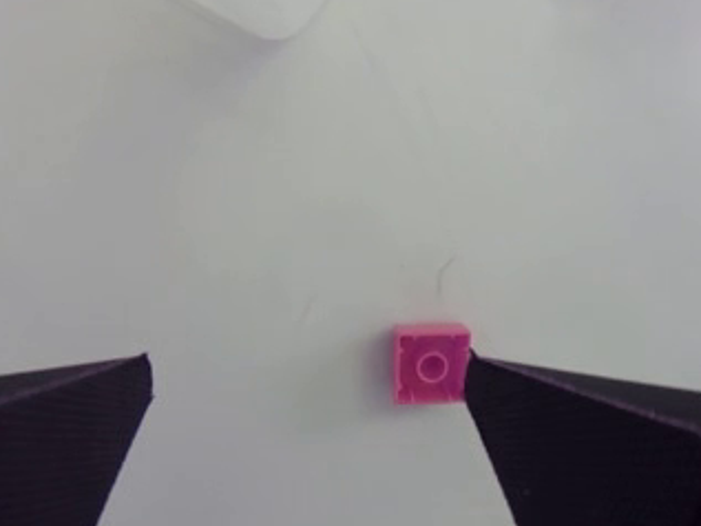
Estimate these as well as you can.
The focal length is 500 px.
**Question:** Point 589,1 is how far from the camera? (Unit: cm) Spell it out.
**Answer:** Twenty-one centimetres

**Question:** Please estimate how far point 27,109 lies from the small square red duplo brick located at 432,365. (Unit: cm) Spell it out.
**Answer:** Twenty-four centimetres

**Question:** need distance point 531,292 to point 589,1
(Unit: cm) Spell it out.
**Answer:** Fifteen centimetres

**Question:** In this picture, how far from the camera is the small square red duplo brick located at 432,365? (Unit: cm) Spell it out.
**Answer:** Twenty-one centimetres

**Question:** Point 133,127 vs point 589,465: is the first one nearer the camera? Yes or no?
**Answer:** No

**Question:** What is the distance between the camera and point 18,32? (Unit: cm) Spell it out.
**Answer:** Twenty-two centimetres

